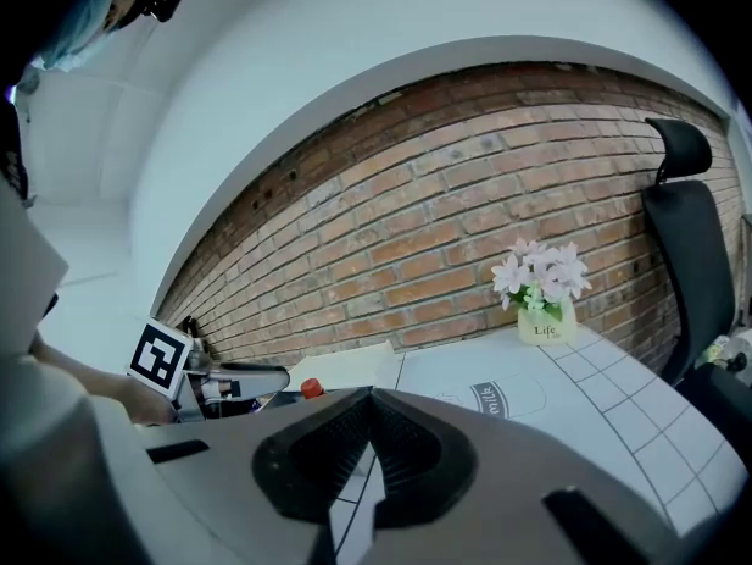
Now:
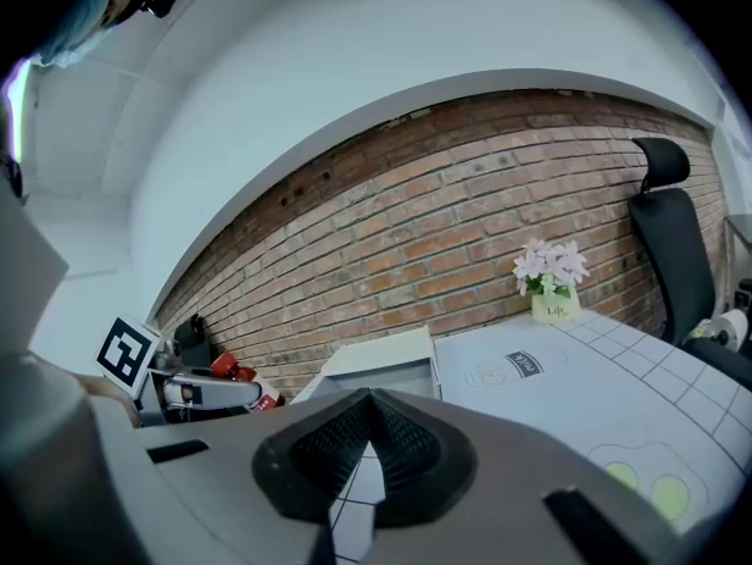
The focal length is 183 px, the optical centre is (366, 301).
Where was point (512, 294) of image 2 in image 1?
[496, 304]
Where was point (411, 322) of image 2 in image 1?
[381, 332]
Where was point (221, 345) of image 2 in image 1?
[212, 346]
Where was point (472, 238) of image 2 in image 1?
[448, 239]
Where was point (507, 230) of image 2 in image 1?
[492, 227]
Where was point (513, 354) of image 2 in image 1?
[481, 385]
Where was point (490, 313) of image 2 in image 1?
[470, 324]
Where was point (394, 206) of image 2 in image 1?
[360, 205]
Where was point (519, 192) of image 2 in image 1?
[508, 181]
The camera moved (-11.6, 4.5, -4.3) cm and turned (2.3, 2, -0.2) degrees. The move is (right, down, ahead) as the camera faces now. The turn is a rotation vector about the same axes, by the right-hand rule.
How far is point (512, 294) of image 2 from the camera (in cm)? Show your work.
Same point in image 1: (496, 304)
Lens distortion: too large to triangulate
Depth ≈ 45.1 cm
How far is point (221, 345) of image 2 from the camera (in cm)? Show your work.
Same point in image 1: (212, 346)
Lens distortion: too large to triangulate
Depth ≈ 94.0 cm
